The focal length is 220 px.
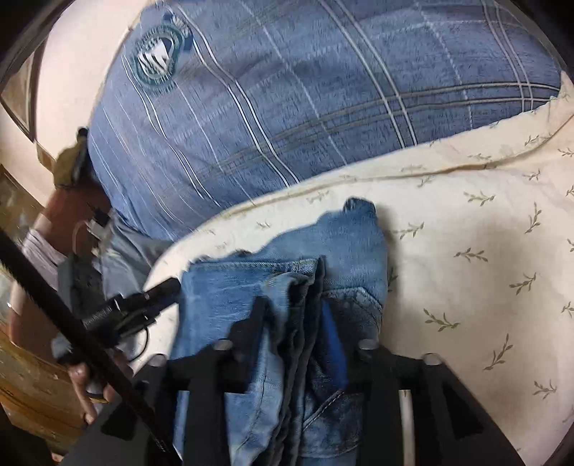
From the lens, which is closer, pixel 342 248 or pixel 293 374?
pixel 293 374

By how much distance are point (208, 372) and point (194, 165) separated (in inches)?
13.27

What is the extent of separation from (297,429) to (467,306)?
0.132 m

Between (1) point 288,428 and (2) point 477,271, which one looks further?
(2) point 477,271

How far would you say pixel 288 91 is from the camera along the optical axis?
0.206m

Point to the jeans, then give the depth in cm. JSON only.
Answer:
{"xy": [355, 243], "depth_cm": 14.2}

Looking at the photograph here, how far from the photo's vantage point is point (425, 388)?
5.3cm

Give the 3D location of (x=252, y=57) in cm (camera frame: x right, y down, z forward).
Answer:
(-4.3, -21.9, 18.7)

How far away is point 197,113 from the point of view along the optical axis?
0.854 ft

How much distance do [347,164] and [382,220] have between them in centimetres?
9.7

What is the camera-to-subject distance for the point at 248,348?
8.2 cm

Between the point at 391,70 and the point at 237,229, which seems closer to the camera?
the point at 391,70

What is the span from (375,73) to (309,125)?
98 mm

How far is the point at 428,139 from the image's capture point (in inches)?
7.12

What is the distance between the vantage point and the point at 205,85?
0.745ft

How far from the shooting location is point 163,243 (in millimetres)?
515

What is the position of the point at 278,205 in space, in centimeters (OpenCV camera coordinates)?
(-1.3, -4.9, 27.5)

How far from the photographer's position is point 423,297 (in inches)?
5.19
